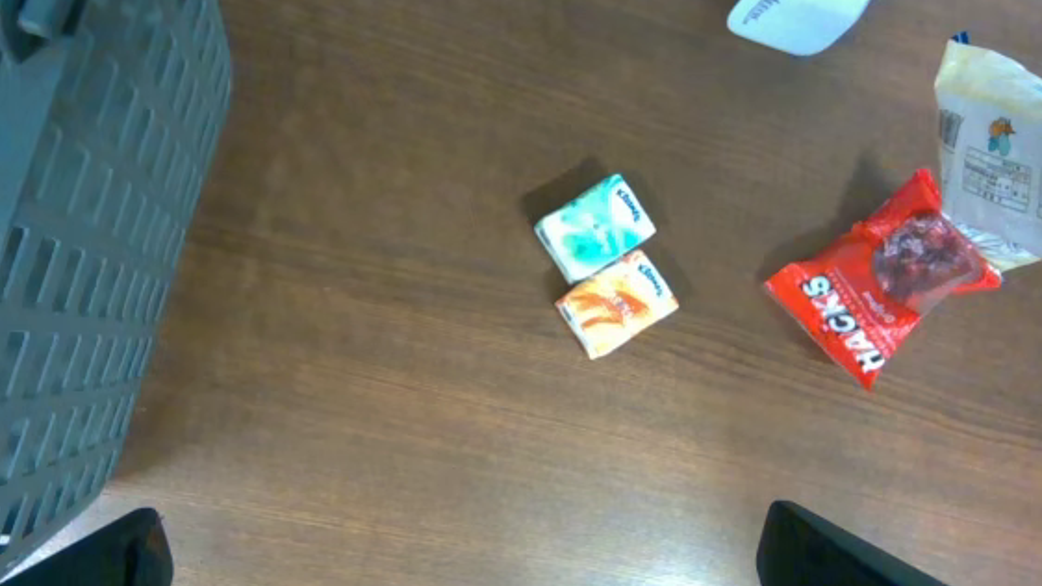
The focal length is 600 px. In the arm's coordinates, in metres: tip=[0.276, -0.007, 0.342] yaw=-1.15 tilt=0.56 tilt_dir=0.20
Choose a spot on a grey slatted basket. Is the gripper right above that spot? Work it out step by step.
Grey slatted basket: pixel (19, 360)
Where the gripper would land: (401, 412)
Gap right in the image ≈ -0.150 m
Gap up in the image ≈ 0.030 m
Image right, in the arm's axes = (cos(yaw), sin(yaw)) = (cos(-1.15), sin(-1.15)) = (0.408, -0.913)
Image up, in the arm's axes = (-sin(yaw), cos(yaw)) = (0.913, 0.408)
Move = gap right × image right + gap up × image up = -0.150 × (0.408, -0.913) + 0.030 × (0.913, 0.408) = (-0.034, 0.149) m
New position = tip + move = (0.276, -0.007) + (-0.034, 0.149) = (0.242, 0.142) m
Distance to move = √((-0.034)² + 0.149²) = 0.153 m
Lined up (within 0.02 m)? 0.153 ≥ 0.02, so no
